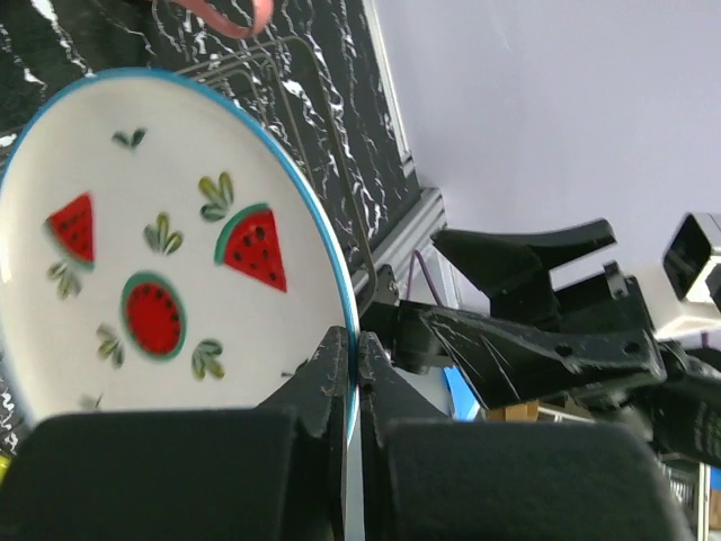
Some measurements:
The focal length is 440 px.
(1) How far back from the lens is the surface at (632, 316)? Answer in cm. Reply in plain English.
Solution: It's roughly 26.0 centimetres from the lens.
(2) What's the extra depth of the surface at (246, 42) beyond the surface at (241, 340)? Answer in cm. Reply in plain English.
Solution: Roughly 24.3 centimetres.
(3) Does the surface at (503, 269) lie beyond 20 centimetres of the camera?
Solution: yes
